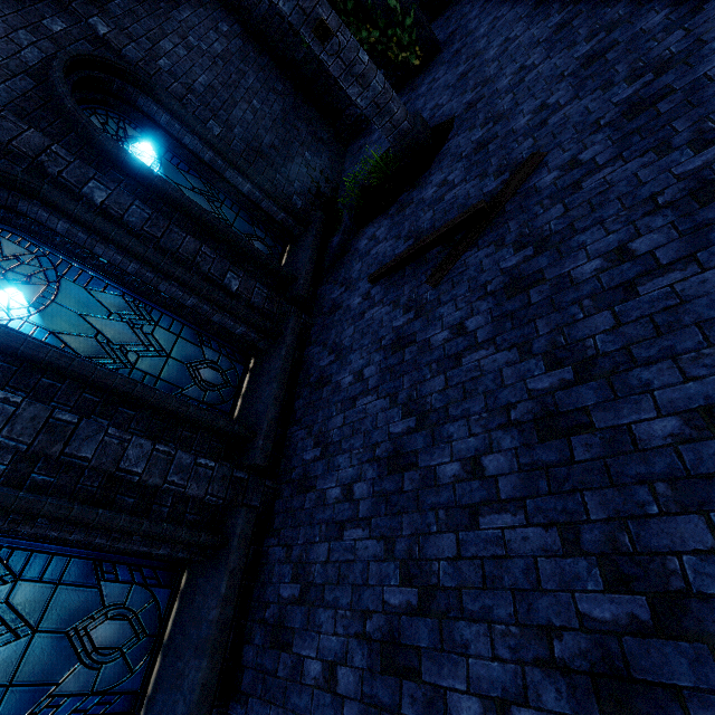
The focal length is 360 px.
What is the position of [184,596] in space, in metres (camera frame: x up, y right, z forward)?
(-2.61, -1.89, 3.91)

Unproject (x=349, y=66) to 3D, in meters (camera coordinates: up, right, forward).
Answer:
(4.53, -0.13, 5.56)

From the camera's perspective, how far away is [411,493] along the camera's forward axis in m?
3.28

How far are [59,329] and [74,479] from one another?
180cm

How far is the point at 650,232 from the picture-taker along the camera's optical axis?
9.33 ft

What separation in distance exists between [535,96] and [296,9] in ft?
11.8

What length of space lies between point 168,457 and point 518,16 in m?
9.29

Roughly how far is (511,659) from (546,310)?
2.59m

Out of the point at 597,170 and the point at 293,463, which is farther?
the point at 293,463

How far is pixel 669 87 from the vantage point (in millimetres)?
3383

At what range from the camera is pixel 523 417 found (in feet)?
9.41

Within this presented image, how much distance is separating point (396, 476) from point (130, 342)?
3738 mm

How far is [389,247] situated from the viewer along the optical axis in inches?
231

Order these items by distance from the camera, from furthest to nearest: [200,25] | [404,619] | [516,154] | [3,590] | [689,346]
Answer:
[200,25], [516,154], [3,590], [404,619], [689,346]

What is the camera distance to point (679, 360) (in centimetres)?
231

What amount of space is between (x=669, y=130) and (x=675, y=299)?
1831mm

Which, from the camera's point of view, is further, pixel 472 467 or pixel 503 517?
pixel 472 467

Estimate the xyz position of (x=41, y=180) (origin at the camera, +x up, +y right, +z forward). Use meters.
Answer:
(2.07, -3.69, 4.18)

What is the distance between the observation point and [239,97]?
25.1 ft

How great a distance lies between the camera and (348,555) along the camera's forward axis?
346cm

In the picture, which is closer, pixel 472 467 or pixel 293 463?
pixel 472 467

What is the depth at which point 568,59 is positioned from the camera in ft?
15.7

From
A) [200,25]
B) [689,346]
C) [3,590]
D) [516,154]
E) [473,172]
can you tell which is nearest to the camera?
[689,346]
